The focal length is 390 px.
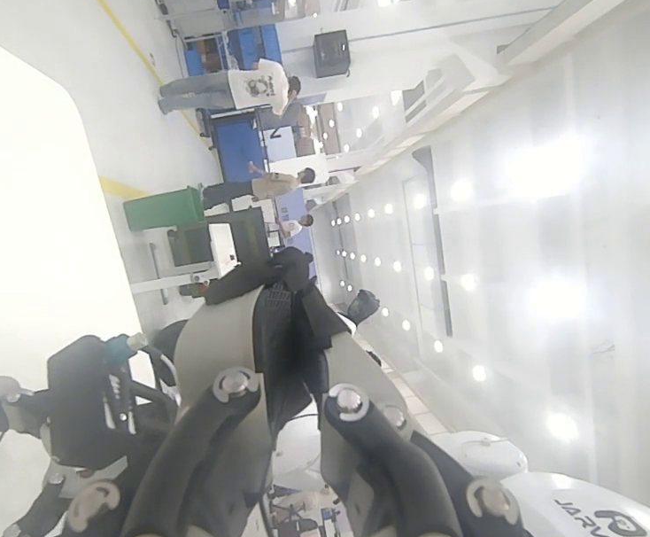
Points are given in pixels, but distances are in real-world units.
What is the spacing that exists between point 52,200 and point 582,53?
4.53 metres

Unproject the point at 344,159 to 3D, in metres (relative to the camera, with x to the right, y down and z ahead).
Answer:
(0.262, -1.675, 6.443)

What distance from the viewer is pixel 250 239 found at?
314.7 cm

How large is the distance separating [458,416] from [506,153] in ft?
11.98

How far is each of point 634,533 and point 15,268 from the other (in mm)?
677

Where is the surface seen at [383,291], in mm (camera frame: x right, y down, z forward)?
(947, 431, 6623)

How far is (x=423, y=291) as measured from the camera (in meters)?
6.32

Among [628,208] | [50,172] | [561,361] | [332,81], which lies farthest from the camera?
[332,81]

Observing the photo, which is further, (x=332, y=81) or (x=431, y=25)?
(x=332, y=81)

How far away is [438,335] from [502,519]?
6.33m

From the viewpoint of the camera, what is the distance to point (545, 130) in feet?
13.71

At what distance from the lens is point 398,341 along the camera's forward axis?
21.810ft

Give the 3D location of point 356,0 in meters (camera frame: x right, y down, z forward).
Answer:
(0.371, -3.452, 5.509)

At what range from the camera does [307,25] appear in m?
4.60

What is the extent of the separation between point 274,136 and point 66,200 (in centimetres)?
574.6

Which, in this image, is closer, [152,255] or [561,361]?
[152,255]

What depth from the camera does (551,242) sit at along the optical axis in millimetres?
4231

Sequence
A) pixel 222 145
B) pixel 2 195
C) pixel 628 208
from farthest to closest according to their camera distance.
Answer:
pixel 222 145 > pixel 628 208 > pixel 2 195

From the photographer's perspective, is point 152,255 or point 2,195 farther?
point 152,255

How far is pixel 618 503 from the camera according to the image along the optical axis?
0.36m

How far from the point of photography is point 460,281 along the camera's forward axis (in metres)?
5.55

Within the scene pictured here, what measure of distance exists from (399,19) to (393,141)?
5.632 feet

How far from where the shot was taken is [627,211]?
353.1 cm
